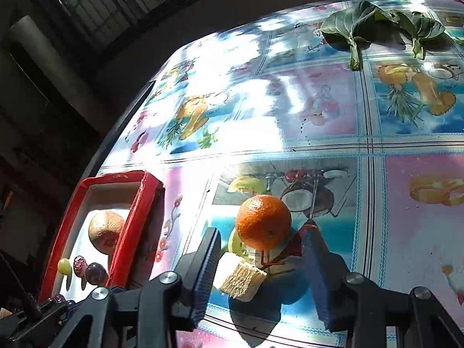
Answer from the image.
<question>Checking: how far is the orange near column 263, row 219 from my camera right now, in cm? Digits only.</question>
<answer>13.9</answer>
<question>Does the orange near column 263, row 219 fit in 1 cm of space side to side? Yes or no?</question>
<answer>No</answer>
